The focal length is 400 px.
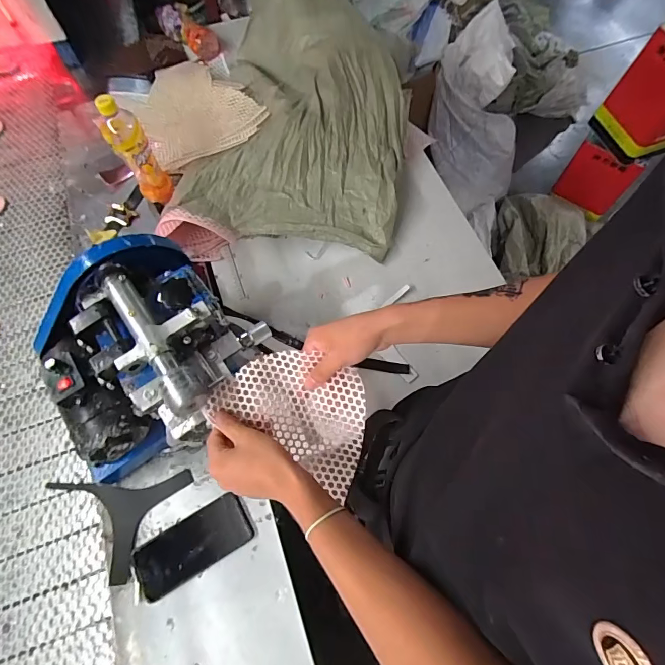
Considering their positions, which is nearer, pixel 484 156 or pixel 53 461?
pixel 53 461

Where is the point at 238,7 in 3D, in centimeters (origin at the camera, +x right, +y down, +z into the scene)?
(-29.0, -100.3, 122.2)

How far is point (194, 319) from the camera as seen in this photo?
18.80 inches

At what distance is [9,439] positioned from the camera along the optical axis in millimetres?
675

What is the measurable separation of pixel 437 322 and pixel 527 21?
70.54 inches

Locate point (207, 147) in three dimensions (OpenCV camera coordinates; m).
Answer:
(-0.267, -0.395, 0.847)

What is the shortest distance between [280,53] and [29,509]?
102.8 centimetres

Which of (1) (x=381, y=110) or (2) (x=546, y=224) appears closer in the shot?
(1) (x=381, y=110)

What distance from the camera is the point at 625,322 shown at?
0.194m

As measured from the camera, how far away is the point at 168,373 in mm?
442

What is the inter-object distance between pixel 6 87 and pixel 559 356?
136.1 centimetres

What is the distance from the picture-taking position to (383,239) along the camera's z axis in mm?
776

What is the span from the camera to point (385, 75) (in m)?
0.842

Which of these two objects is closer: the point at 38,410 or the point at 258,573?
the point at 258,573

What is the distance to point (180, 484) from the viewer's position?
625mm

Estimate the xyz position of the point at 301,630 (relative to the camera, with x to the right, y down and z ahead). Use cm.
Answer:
(-4.4, 42.1, 55.9)

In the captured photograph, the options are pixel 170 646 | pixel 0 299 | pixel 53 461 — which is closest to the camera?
pixel 170 646

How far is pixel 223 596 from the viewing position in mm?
568

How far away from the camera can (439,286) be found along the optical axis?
29.94 inches

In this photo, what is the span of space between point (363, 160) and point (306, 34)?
0.338 metres

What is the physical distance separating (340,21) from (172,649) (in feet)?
3.930

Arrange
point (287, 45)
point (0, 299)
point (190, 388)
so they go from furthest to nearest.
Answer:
point (287, 45) → point (0, 299) → point (190, 388)

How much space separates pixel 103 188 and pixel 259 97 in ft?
1.278
